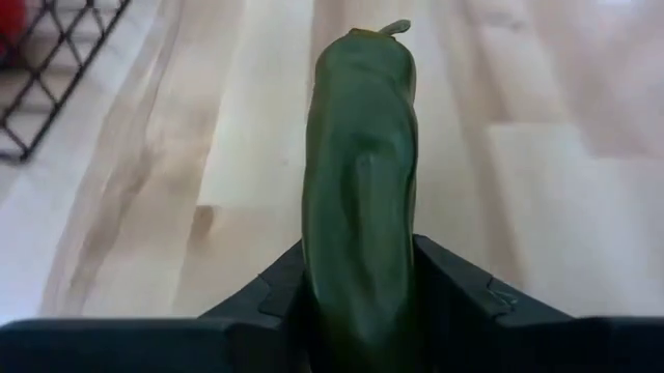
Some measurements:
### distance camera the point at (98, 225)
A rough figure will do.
Looks like 0.14 meters.

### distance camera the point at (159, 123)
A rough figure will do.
Looks like 0.17 meters.

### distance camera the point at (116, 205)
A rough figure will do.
Looks like 0.15 meters.

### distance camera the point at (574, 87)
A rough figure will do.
Looks like 0.17 meters.

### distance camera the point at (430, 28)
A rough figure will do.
Looks like 0.20 meters.

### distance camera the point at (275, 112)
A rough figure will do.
Looks like 0.17 meters.

